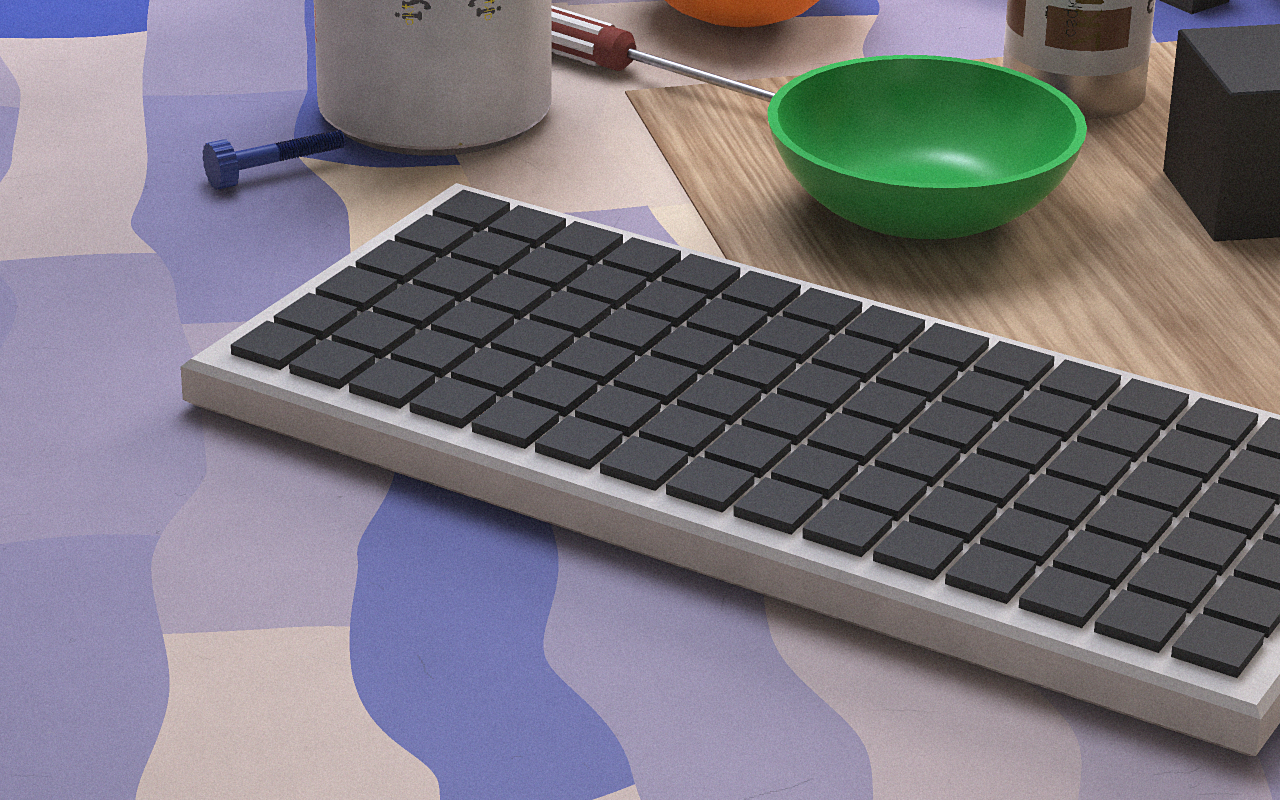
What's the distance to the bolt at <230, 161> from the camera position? 94.8cm
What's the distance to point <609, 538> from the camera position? 78.0cm
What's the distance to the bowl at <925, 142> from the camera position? 97.3cm
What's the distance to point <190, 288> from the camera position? 89.9cm
